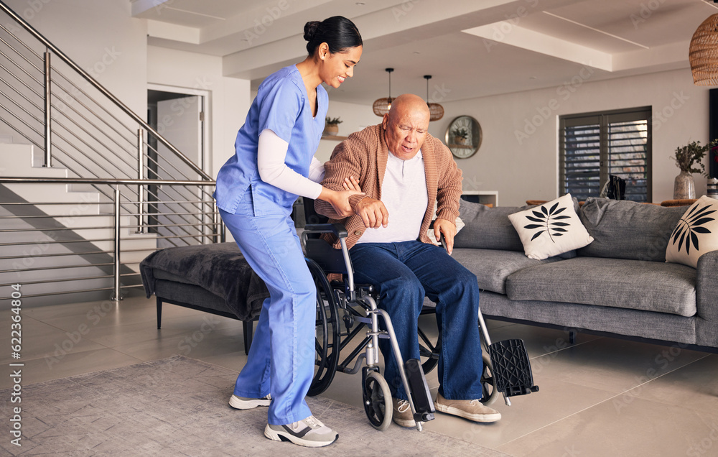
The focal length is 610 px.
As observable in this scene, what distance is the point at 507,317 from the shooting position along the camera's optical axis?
3.04 meters

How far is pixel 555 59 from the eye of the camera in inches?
289

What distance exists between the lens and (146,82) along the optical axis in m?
6.21

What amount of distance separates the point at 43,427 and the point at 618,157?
331 inches

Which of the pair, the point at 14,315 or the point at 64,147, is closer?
the point at 14,315

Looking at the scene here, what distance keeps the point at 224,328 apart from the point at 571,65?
5.88 meters

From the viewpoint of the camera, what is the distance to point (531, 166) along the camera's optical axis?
9.52 m

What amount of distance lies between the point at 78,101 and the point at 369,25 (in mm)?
2602

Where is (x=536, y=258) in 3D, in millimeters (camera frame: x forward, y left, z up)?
(3357, -983, -165)

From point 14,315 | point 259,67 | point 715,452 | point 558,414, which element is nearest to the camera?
point 715,452

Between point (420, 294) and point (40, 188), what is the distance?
3598mm

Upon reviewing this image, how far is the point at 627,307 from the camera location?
260 centimetres

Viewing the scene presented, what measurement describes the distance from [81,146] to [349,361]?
4422 millimetres

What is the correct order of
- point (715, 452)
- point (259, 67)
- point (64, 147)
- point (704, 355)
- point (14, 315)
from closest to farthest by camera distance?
point (715, 452) → point (704, 355) → point (14, 315) → point (64, 147) → point (259, 67)

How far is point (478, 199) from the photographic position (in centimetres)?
898

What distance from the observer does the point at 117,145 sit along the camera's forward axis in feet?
18.7

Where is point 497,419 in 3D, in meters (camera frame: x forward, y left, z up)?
(2.03, -0.46, -0.64)

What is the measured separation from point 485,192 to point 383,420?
6821mm

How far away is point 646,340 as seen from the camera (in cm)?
256

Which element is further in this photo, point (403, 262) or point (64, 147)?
point (64, 147)

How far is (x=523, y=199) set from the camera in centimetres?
967

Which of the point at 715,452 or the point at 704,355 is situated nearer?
the point at 715,452

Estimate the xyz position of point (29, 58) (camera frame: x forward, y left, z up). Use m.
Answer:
(5.33, 2.89, 1.49)
